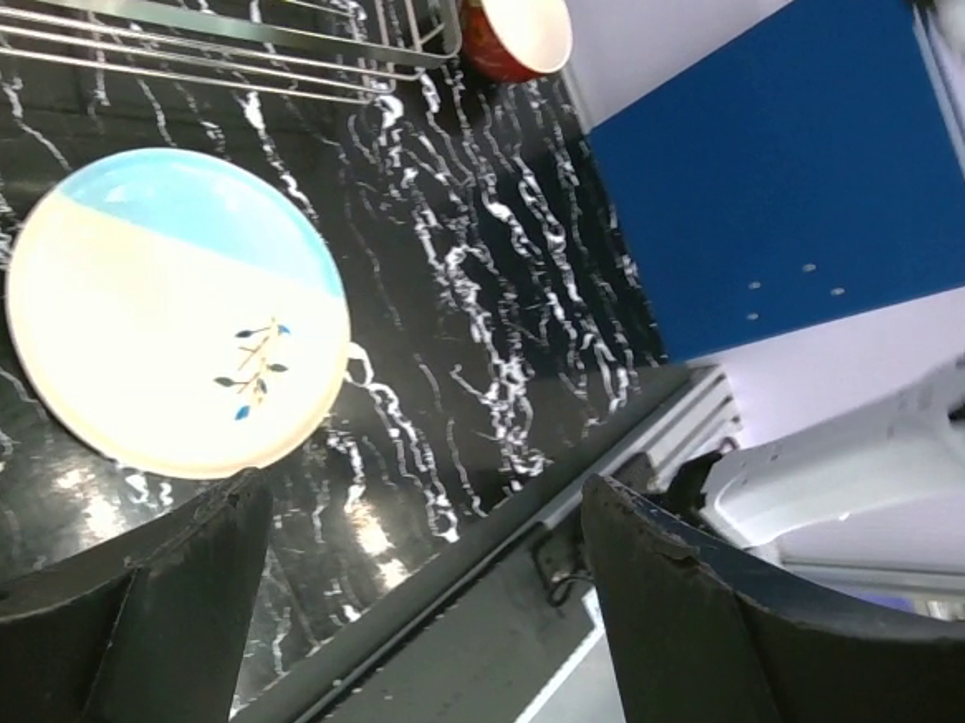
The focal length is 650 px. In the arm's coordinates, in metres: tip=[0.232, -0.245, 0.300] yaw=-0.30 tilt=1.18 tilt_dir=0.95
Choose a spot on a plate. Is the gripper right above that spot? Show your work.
Plate: at (176, 305)
Spot straight below the gripper: (129, 513)
Error right in the picture: about 0.013 m
Error up in the picture: about 0.128 m
Picture right, in the arm's axes = (cos(yaw), sin(yaw)) = (cos(-0.30), sin(-0.30)) = (0.955, -0.296)
Picture up, in the arm's axes = (-sin(yaw), cos(yaw)) = (0.296, 0.955)
Move = error right * picture right + error up * picture up = 0.013 * (0.955, -0.296) + 0.128 * (0.296, 0.955) = (0.050, 0.118) m
Goal = tip + move = (0.232, -0.245) + (0.050, 0.118) = (0.282, -0.127) m
Length of the move = sqrt(0.050^2 + 0.118^2) = 0.128 m
Lined up (within 0.02 m)? 0.128 >= 0.02, so no
